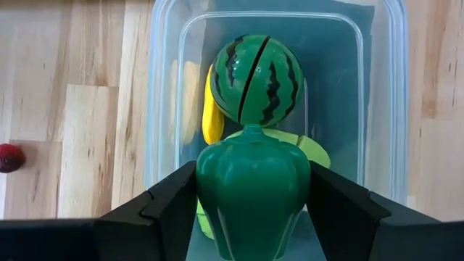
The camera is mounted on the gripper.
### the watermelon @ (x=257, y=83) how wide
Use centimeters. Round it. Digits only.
6

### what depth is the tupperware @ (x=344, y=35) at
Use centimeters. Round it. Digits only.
14

